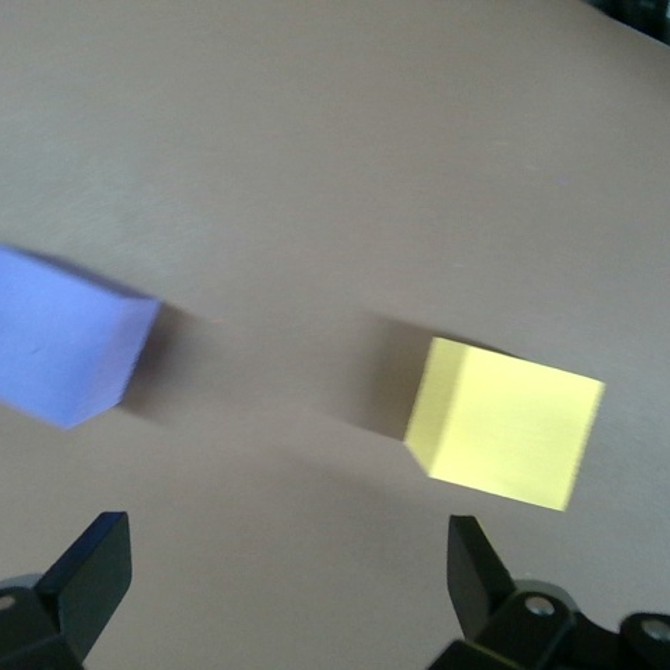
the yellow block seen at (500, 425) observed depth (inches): 9.2
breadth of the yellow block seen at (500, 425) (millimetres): 81
